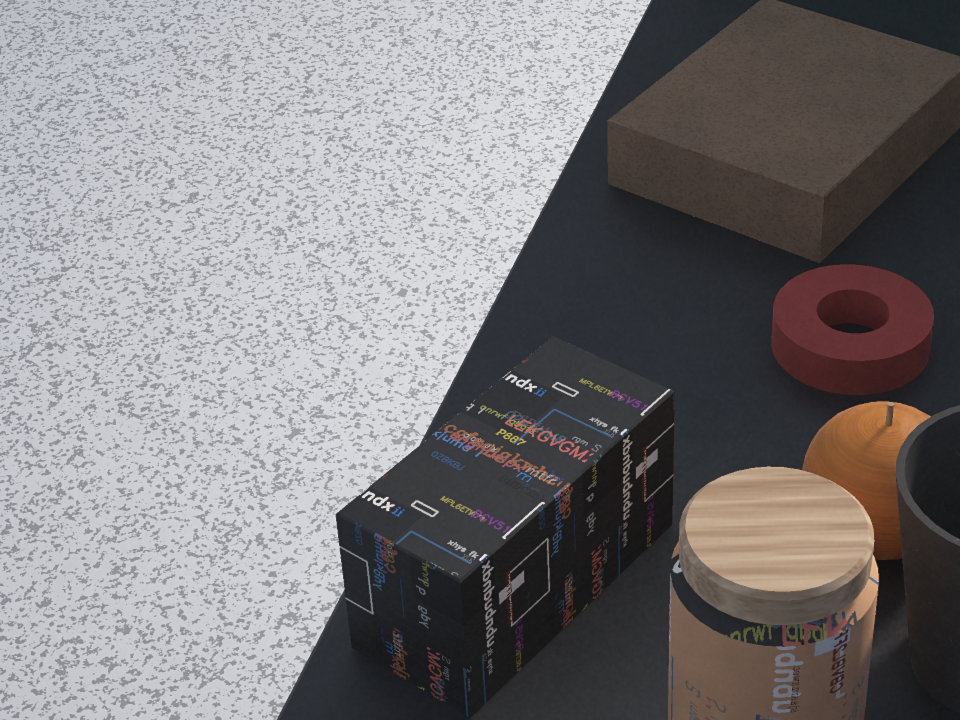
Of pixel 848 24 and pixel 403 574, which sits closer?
pixel 403 574

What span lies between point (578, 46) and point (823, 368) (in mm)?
1613

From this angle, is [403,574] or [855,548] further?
[403,574]

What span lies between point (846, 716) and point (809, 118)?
38.8cm

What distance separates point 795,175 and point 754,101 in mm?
67

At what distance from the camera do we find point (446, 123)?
2.340 meters

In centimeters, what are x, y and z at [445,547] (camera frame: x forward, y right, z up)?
(73.0, -1.2, -6.6)

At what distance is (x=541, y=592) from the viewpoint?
76.8 cm

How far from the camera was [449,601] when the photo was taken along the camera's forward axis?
72.8 centimetres

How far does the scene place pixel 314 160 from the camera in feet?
7.521

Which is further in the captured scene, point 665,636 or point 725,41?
point 725,41

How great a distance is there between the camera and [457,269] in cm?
212.0

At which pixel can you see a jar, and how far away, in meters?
[771,600], 0.650 meters

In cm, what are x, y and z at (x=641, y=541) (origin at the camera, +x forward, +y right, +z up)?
(82.0, 6.4, -7.2)

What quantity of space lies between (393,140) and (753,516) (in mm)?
1677

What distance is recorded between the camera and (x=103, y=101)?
2.412 m

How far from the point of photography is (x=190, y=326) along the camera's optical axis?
6.776 ft

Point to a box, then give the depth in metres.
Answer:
(507, 522), 0.739 metres

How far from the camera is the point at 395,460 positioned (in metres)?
1.893
